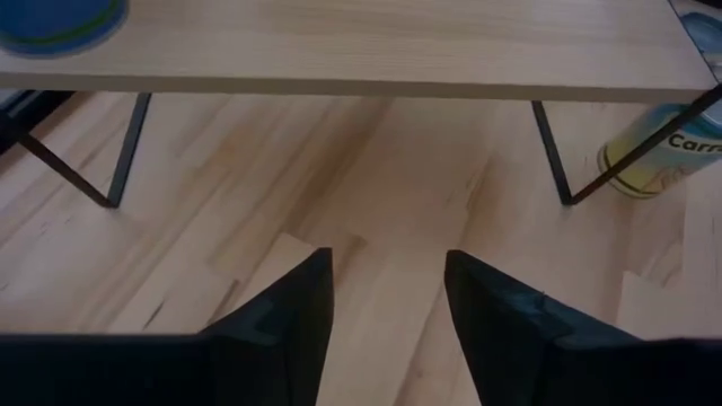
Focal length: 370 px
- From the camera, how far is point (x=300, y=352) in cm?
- approximately 6.6 centimetres
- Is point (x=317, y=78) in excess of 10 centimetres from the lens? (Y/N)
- Y
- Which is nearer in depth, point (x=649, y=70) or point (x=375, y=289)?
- point (x=649, y=70)
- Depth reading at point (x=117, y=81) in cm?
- approximately 18.1 centimetres
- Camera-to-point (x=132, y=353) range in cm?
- approximately 3.4 centimetres
